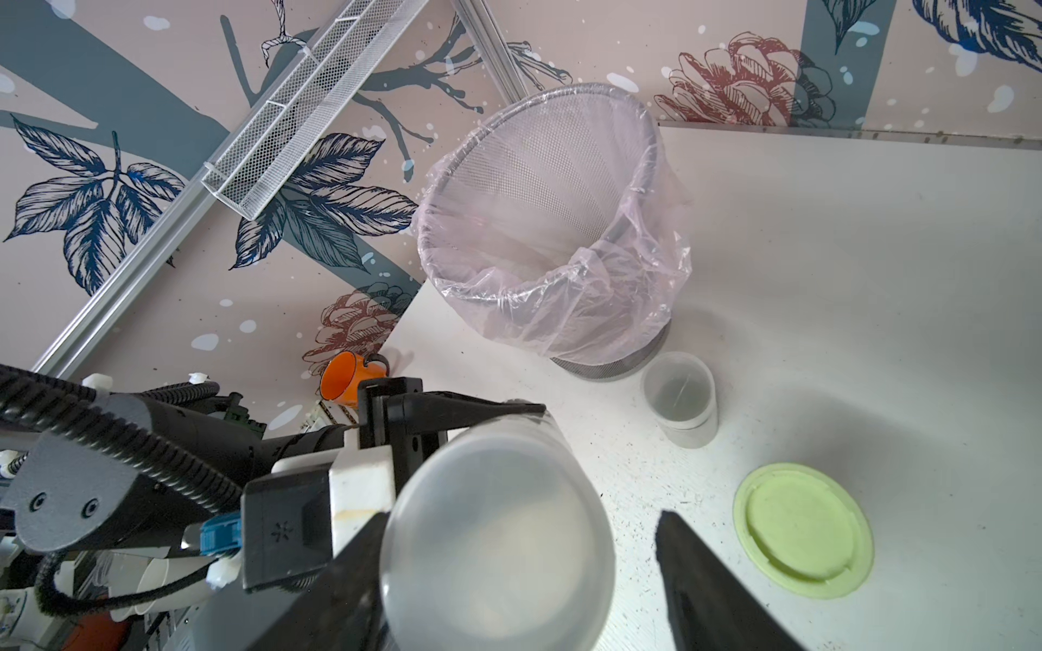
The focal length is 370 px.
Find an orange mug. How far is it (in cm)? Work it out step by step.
Location: (349, 369)
Endpoints: (329, 400), (372, 353)
Span in the image = √((372 − 329)² + (400 − 353)²) = 64 px
Real span ≈ 10.6 cm
Depth = focal length × real span ÷ span in the image = 370 × 10.6 ÷ 64 = 61.3 cm
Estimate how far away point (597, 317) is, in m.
0.32
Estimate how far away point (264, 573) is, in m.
0.11
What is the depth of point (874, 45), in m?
0.44
